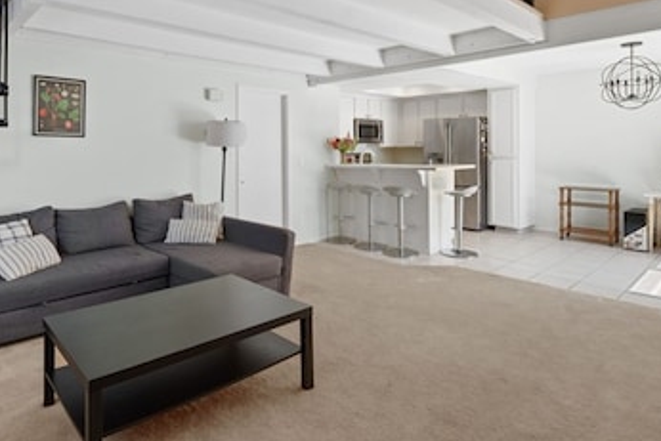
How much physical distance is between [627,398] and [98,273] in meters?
3.24

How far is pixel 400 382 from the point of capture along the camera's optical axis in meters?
2.72

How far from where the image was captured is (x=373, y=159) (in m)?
7.78

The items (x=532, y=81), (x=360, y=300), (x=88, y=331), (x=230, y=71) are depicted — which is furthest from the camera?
(x=532, y=81)

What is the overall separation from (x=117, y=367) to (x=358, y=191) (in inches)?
187

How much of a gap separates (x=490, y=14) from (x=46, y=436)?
11.3 ft

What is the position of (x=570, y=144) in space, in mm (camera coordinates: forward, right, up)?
(7131, 3363, 1186)

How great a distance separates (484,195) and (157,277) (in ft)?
17.8

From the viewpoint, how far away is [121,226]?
12.7 feet

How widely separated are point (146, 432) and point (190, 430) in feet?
0.66

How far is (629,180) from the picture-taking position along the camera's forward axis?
6786 mm

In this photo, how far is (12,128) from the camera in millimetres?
3391

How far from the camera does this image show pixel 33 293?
282cm

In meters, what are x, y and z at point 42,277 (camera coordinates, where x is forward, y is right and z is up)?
(2.89, -1.98, -0.39)

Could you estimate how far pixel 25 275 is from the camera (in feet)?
9.45

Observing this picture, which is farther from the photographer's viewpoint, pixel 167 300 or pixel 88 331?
pixel 167 300

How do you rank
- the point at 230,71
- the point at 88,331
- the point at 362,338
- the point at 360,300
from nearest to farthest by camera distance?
the point at 88,331
the point at 362,338
the point at 360,300
the point at 230,71

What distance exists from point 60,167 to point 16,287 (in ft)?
4.65

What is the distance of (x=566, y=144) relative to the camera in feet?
23.5

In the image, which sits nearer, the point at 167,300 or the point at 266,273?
the point at 167,300

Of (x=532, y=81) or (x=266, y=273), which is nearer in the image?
(x=266, y=273)

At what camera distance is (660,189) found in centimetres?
658

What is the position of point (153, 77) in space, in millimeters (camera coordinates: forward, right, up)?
(4311, -1851, 1490)
